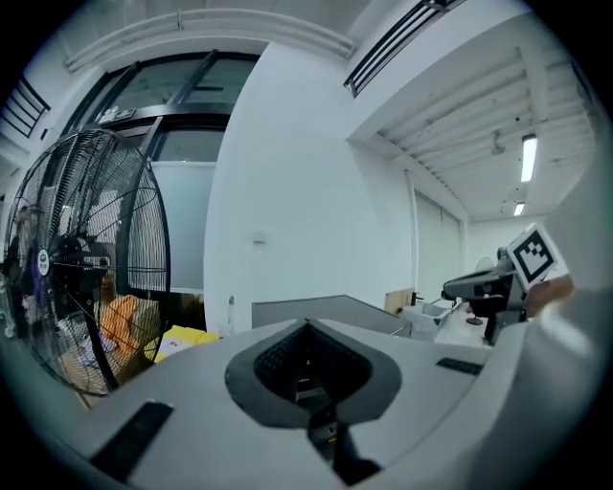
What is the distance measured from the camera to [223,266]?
0.891m

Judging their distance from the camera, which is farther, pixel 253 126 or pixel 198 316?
pixel 198 316

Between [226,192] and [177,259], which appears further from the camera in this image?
[177,259]

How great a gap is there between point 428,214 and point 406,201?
1.095 m

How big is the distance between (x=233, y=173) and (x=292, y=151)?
0.532 metres

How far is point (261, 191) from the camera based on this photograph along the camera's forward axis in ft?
3.300

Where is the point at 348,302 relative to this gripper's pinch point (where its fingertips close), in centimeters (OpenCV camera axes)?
(23.1, 25.5, 65.2)

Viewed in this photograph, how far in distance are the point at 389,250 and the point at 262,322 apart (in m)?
1.478

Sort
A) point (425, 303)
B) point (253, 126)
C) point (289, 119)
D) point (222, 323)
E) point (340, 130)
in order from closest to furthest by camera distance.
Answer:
point (222, 323) → point (253, 126) → point (289, 119) → point (340, 130) → point (425, 303)

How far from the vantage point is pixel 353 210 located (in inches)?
51.17

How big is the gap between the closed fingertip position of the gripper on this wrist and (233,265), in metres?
0.949

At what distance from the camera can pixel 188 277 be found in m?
1.075

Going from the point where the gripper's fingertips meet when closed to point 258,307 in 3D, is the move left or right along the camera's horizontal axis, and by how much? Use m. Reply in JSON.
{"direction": "left", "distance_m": 0.242}

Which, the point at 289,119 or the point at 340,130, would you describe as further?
the point at 340,130

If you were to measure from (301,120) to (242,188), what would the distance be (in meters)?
0.928

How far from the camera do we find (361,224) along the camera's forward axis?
132.7 centimetres

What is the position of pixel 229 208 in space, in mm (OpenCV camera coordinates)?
(-527, -277, 918)

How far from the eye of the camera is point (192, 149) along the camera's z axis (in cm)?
113.0

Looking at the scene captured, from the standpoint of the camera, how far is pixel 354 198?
1.313m

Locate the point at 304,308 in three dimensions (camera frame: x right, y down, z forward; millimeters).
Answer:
(-6, 302, 685)

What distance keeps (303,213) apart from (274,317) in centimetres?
79.1

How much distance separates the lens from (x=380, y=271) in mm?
1409

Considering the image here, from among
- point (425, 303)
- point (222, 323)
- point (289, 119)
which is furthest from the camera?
point (425, 303)

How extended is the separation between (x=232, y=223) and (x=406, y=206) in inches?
80.58

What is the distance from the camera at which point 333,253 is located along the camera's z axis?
1.200m

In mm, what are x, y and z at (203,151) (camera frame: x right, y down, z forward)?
(-1077, -1022, 1175)

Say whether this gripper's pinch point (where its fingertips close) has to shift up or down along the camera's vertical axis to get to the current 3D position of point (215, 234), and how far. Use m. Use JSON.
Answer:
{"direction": "up", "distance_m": 0.140}
